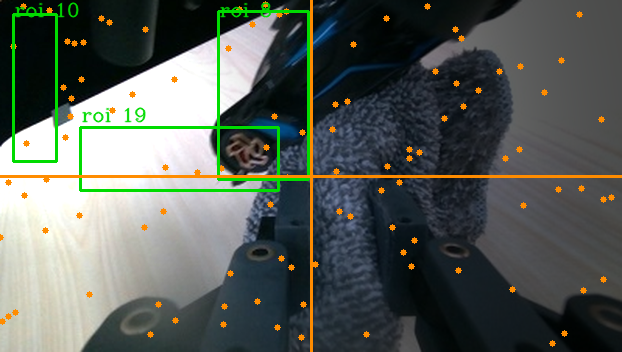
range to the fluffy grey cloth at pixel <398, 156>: 97 millimeters
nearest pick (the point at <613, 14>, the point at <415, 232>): the point at <415, 232>
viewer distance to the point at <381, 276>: 79 millimeters
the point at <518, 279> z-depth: 162 millimeters
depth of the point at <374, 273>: 78 millimeters
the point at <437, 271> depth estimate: 63 millimeters
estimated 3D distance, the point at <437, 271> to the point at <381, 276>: 18 millimeters
